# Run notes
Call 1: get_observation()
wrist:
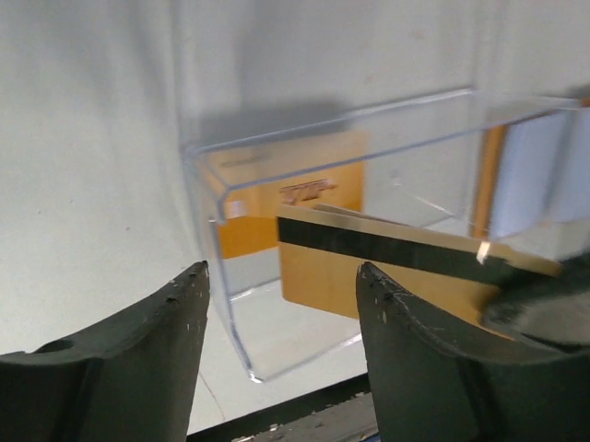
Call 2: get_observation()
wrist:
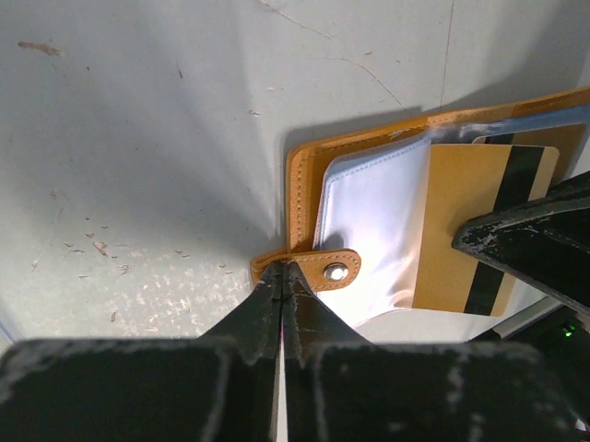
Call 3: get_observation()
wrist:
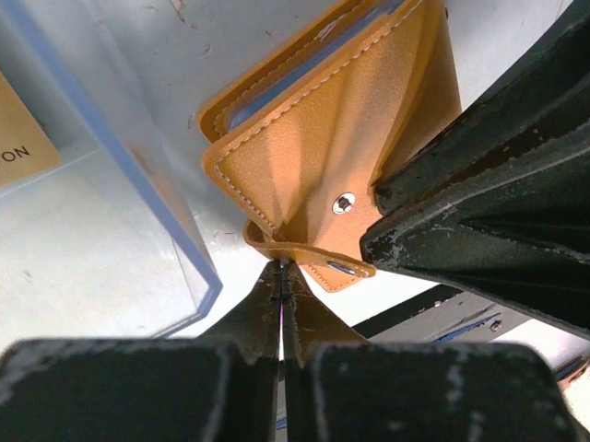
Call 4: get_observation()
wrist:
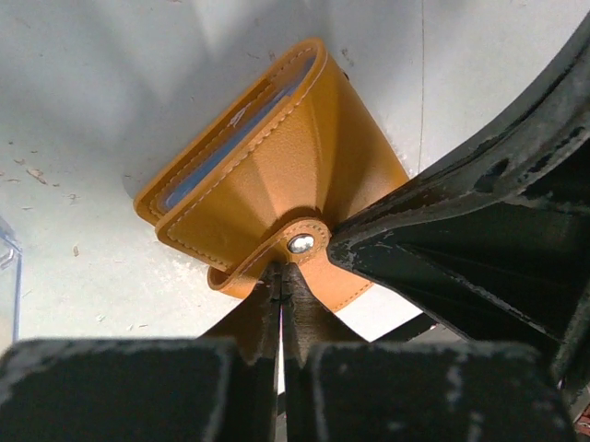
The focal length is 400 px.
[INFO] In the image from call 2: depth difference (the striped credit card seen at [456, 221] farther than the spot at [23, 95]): 88 millimeters.
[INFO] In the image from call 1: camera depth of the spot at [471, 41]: 240 millimeters.
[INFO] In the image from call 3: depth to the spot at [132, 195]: 116 millimeters.
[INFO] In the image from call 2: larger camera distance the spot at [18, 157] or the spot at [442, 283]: The spot at [442, 283].
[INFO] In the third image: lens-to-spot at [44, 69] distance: 86 millimeters.
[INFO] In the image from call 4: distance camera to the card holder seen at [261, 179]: 121 millimeters.
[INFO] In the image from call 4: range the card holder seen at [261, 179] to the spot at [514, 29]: 118 millimeters.
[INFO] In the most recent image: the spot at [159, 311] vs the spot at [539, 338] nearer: The spot at [539, 338].
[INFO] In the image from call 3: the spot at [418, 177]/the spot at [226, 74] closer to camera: The spot at [226, 74].
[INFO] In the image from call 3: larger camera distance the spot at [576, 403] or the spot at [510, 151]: The spot at [576, 403].
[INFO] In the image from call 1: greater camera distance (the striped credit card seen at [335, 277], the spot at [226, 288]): The spot at [226, 288].
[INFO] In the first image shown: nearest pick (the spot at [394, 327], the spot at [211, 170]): The spot at [394, 327].
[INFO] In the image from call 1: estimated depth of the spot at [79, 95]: 157 millimeters.
